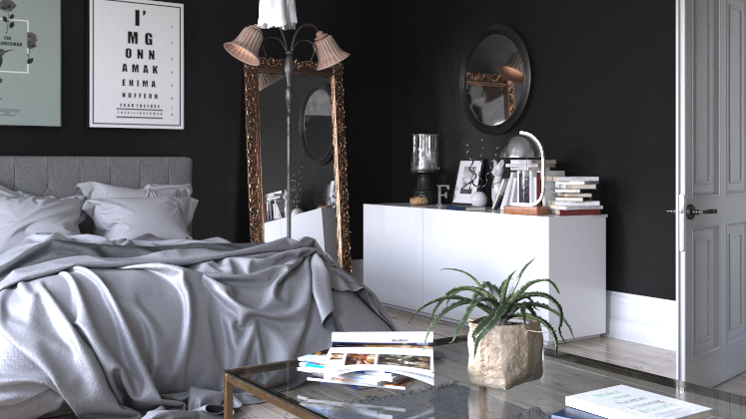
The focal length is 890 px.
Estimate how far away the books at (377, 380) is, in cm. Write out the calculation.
Opposite edges: (308, 373), (433, 384)
True size ≈ 38.6 cm
Size in pixels = √((433 − 308)² + (384 − 373)²) = 125 px
Distance = focal length × true size ÷ size in pixels = 890 × 38.6 ÷ 125 = 274.8 cm
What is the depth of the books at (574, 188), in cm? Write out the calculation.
Opposite edges: (556, 188), (595, 188)
True size ≈ 28.3 cm
Size in pixels = 595 − 556 = 39 px
Distance = focal length × true size ÷ size in pixels = 890 × 28.3 ÷ 39 = 645.8 cm
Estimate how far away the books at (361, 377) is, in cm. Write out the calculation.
Opposite edges: (297, 370), (411, 379)
True size ≈ 35.3 cm
Size in pixels = √((411 − 297)² + (379 − 370)²) = 114 px
Distance = focal length × true size ÷ size in pixels = 890 × 35.3 ÷ 114 = 275.6 cm
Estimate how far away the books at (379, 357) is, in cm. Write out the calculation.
Opposite edges: (326, 354), (434, 357)
True size ≈ 32.8 cm
Size in pixels = √((434 − 326)² + (357 − 354)²) = 108 px
Distance = focal length × true size ÷ size in pixels = 890 × 32.8 ÷ 108 = 270.3 cm
